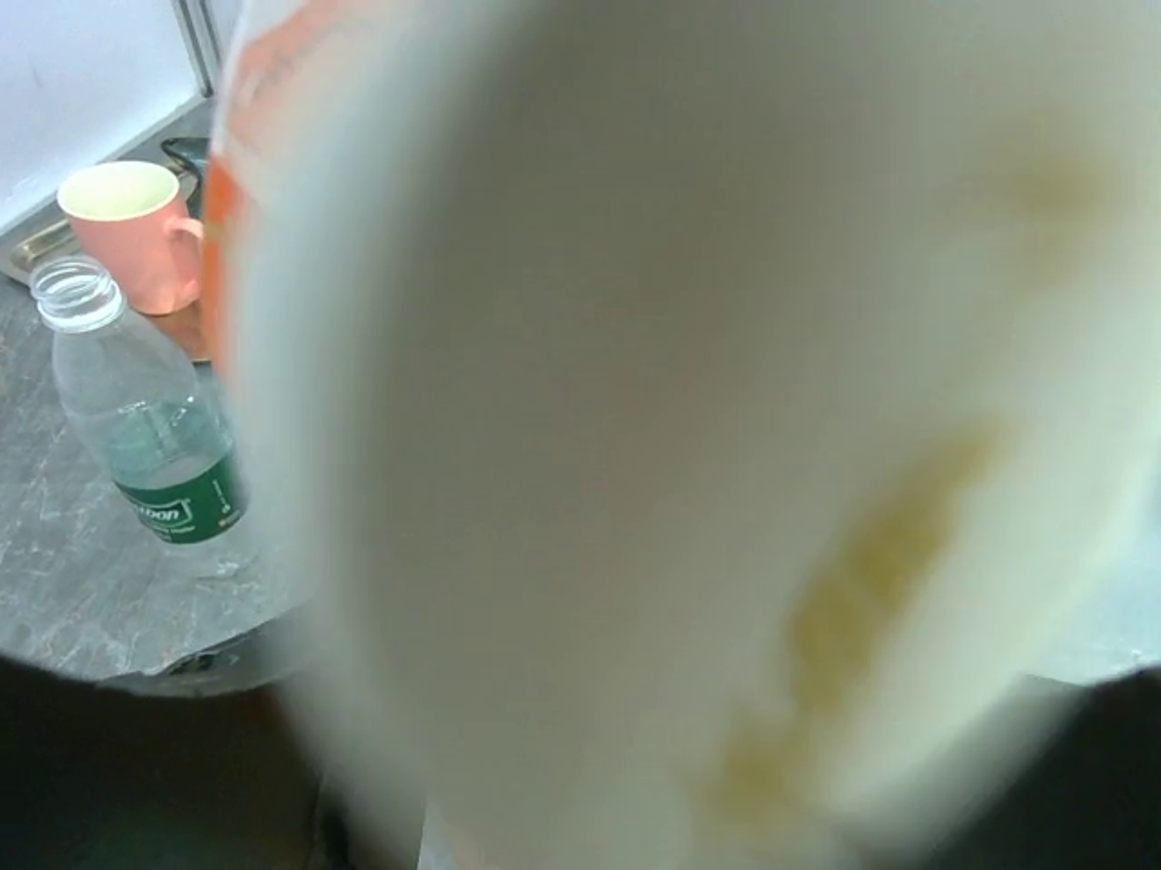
Does the tiny bottle @ 138,406 surpass 4 inches in width? (Y/N)
=> N
